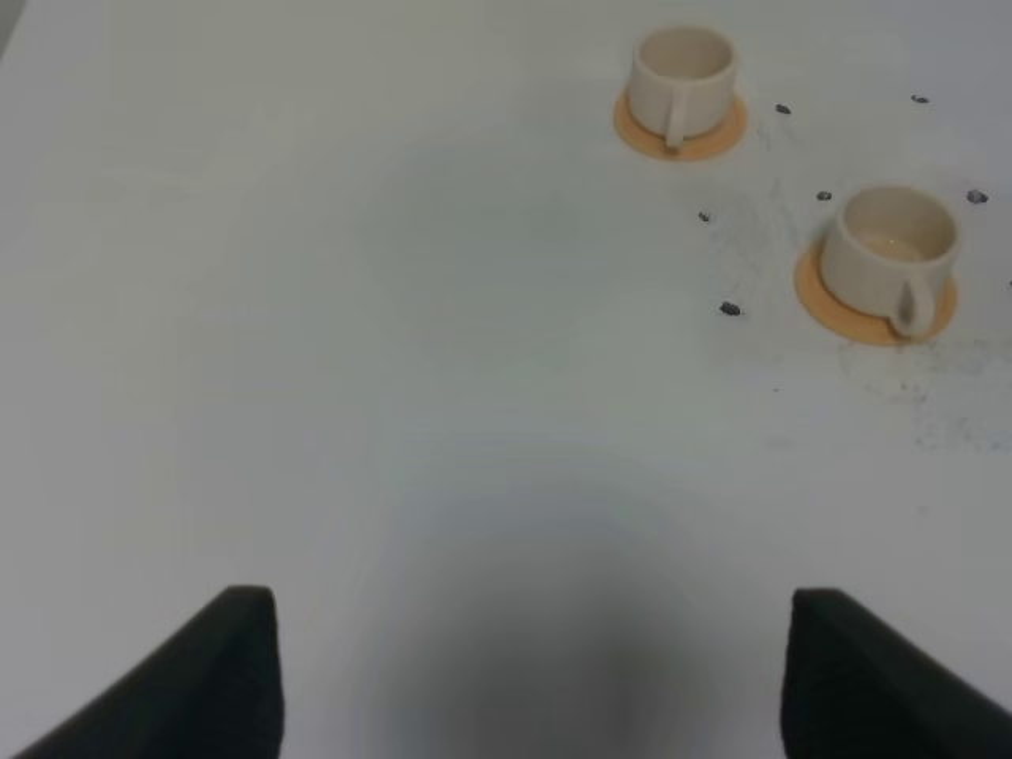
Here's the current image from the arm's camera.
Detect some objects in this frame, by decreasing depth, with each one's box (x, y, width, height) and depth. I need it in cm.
round orange coaster: [614, 90, 134, 71], 51.4 cm
beige ceramic cup: [628, 27, 110, 120], 48.3 cm
beige ceramic cup: [821, 187, 139, 150], 44.8 cm
round orange coaster: [795, 240, 163, 106], 44.7 cm

